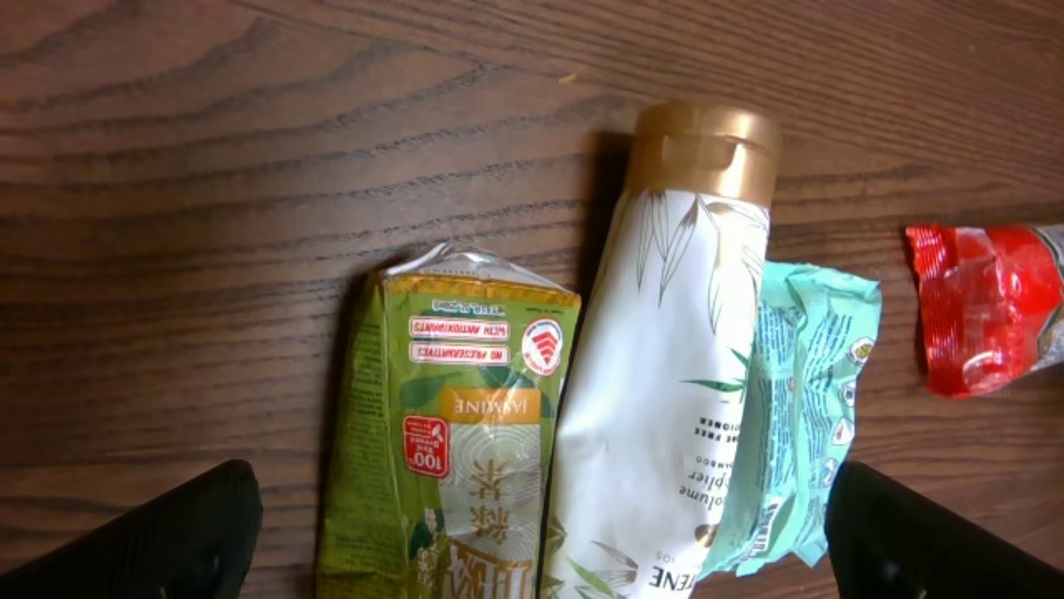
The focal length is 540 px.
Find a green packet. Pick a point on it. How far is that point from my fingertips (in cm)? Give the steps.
Where the fingertips would meet: pixel (529, 492), depth ≈ 9.5 cm
Green packet: pixel (818, 310), depth ≈ 20.6 cm
Forward = object depth - fingertip depth = 20.6 - 9.5 = 11.1 cm
Right of the fingertips ≈ 11.0 cm
Down from the fingertips ≈ -3.0 cm
Straight-line distance = √(forward² + right² + down²) = √(11.1² + 11.0² + (-3.0)²) = 15.9 cm
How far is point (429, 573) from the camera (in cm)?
14.1
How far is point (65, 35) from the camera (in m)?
0.133
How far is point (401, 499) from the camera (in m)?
0.140
